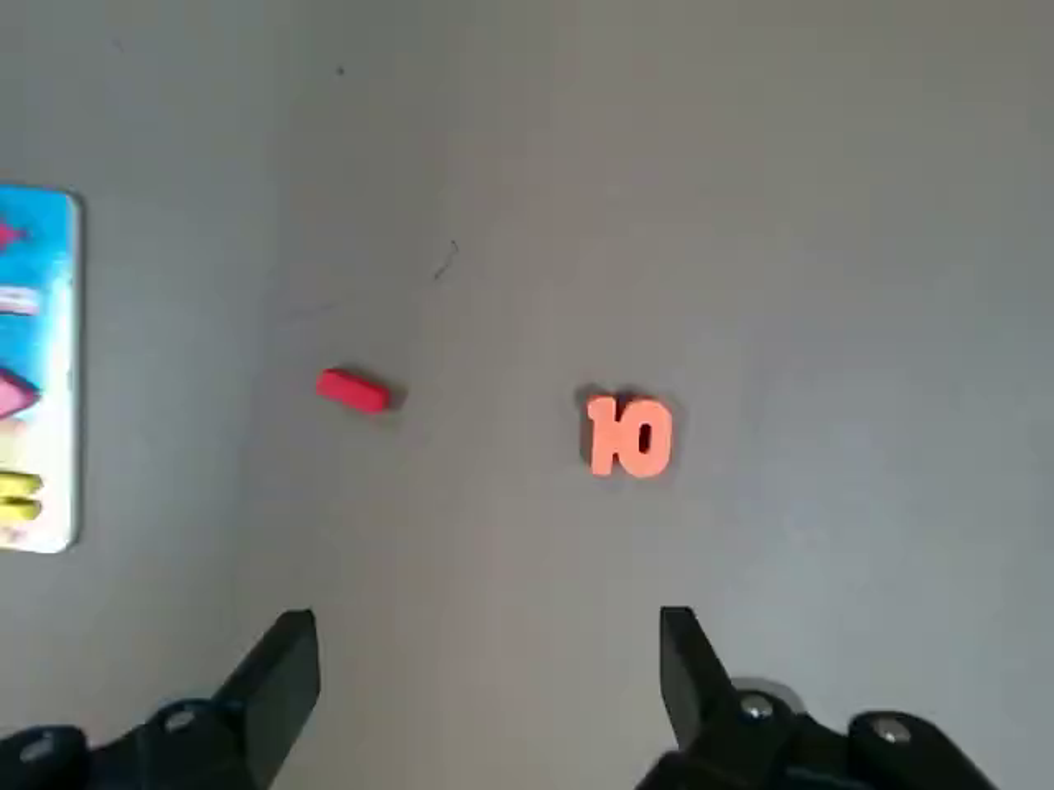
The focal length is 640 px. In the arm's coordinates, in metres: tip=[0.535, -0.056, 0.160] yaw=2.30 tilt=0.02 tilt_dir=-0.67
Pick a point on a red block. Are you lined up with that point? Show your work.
Red block: at (338, 385)
Where the gripper would land: (518, 472)
Gap right in the picture ≈ -0.084 m
Gap up in the picture ≈ 0.044 m
Picture right, in the arm's axes = (cos(yaw), sin(yaw)) = (cos(2.30), sin(2.30)) = (-0.666, 0.746)
Picture up, in the arm's axes = (-sin(yaw), cos(yaw)) = (-0.746, -0.666)
Move = gap right * picture right + gap up * picture up = -0.084 * (-0.666, 0.746) + 0.044 * (-0.746, -0.666) = (0.023, -0.092) m
Goal = tip + move = (0.535, -0.056) + (0.023, -0.092) = (0.558, -0.148) m
Length of the move = sqrt(0.023^2 + (-0.092)^2) = 0.095 m
Lined up (within 0.02 m)? 0.095 >= 0.02, so no
